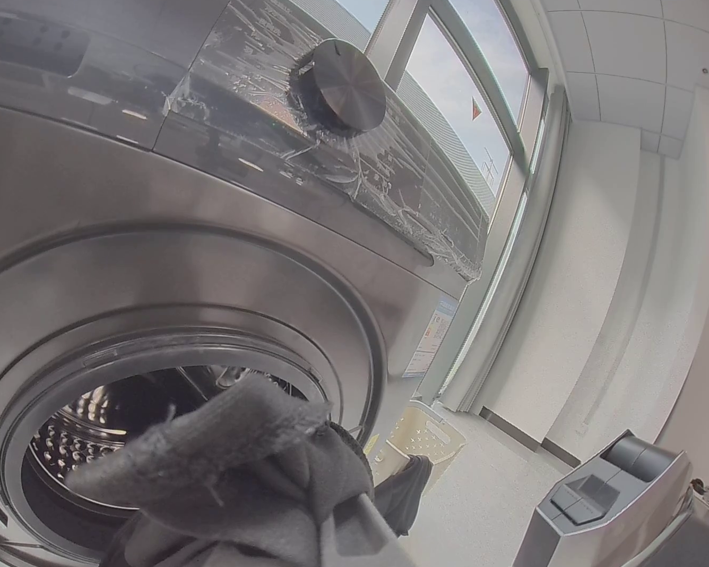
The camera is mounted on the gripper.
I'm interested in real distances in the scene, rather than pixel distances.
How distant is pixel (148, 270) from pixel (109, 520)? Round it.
About 33 cm apart.

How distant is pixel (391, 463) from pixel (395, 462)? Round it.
About 1 cm apart.

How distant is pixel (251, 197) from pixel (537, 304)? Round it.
About 241 cm apart.

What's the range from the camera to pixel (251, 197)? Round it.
Somewhere near 14 cm.

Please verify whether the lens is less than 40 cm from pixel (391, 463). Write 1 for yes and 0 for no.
0

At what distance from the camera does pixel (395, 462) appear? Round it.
Its depth is about 58 cm.

